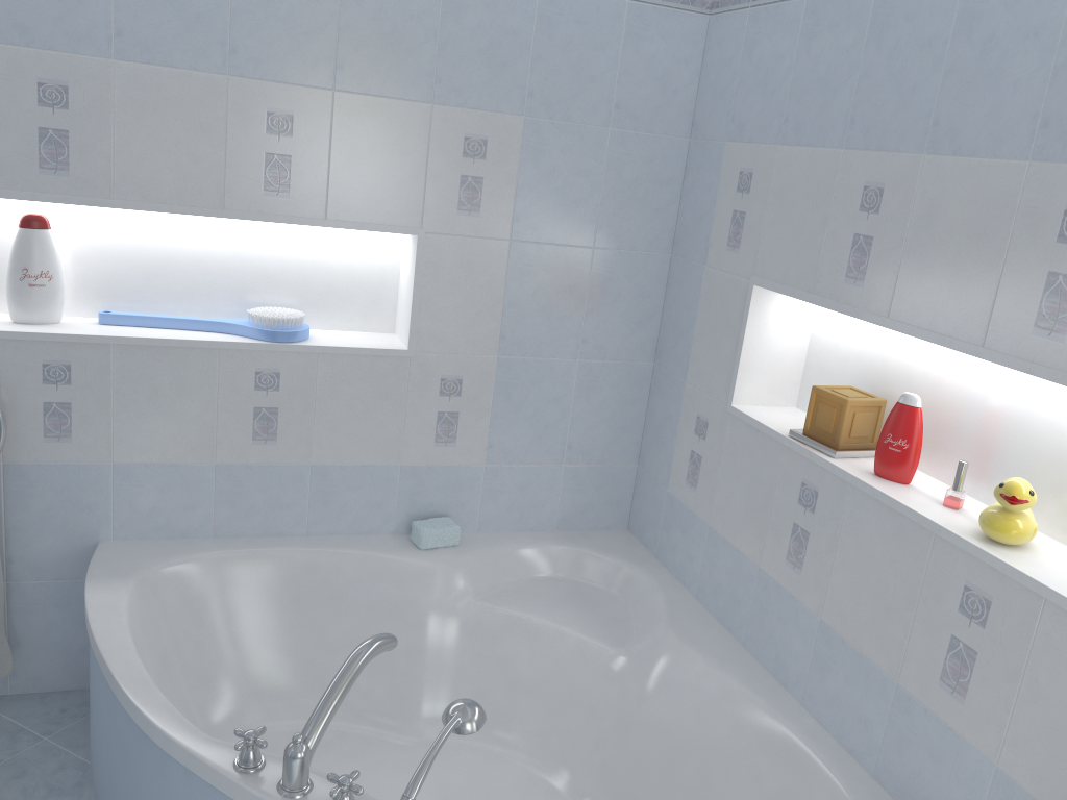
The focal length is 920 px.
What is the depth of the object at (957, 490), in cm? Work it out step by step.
Edge pixels: (965, 460), (951, 508)
Actual span ≈ 9.7 cm
Apparent span = sqrt((965 - 951)^2 + (508 - 460)^2) = 50 px
Depth = focal length * actual span / apparent span = 920 * 9.7 / 50 = 178.5 cm
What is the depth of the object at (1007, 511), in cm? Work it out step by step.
Edge pixels: (1011, 476), (1011, 545)
Actual span ≈ 12.3 cm
Apparent span = 545 - 476 = 69 px
Depth = focal length * actual span / apparent span = 920 * 12.3 / 69 = 164.0 cm
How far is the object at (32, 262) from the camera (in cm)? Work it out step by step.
Edge pixels: (34, 213), (34, 323)
Actual span ≈ 27.7 cm
Apparent span = 323 - 213 = 110 px
Depth = focal length * actual span / apparent span = 920 * 27.7 / 110 = 231.7 cm
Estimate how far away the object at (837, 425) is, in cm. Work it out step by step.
Edge pixels: (789, 432), (880, 432)
Actual span ≈ 21.0 cm
Apparent span = 880 - 789 = 91 px
Depth = focal length * actual span / apparent span = 920 * 21.0 / 91 = 212.3 cm
